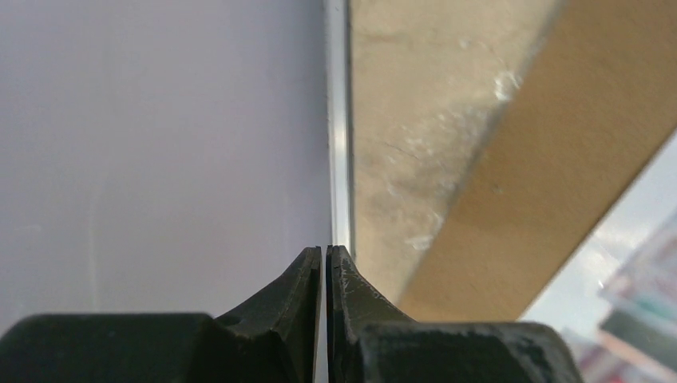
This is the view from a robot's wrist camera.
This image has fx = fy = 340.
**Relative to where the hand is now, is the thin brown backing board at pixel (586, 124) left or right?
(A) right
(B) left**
A

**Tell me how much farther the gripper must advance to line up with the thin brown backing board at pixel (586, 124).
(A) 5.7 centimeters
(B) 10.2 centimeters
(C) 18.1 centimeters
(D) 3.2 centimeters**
D

